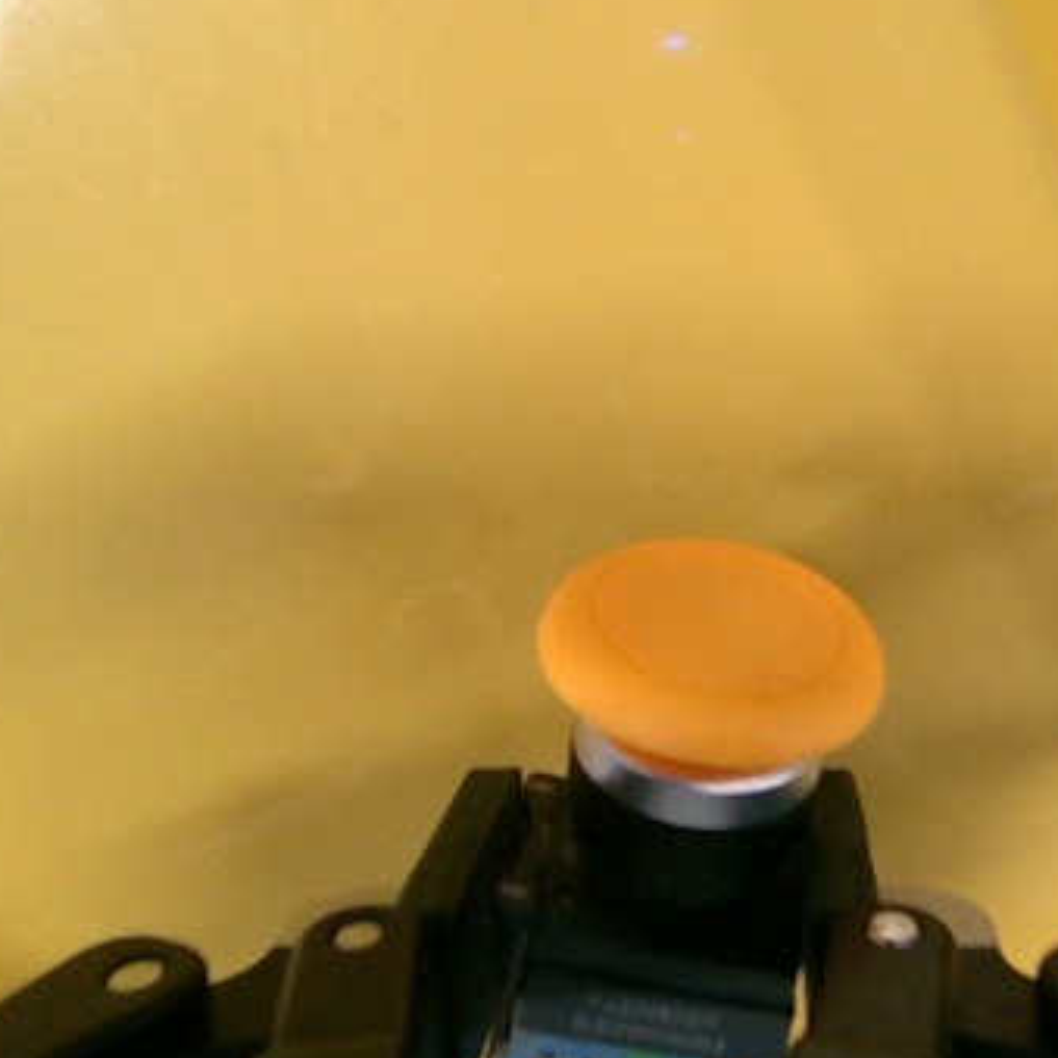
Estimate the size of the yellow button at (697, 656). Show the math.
True size ≈ 3.8 cm
Edge pixels: (541, 656), (881, 656)
Size in the image = 881 - 541 = 340 px
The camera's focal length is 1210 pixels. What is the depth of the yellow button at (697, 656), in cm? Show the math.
Depth = focal length * true size / size in the image = 1210 * 3.8 / 340 = 13.5 cm
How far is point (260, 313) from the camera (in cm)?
16.6
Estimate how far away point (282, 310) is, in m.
0.17
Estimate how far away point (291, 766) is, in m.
0.19
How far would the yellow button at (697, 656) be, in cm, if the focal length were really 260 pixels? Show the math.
Depth = focal length * true size / size in the image = 260 * 3.8 / 340 = 2.9 cm
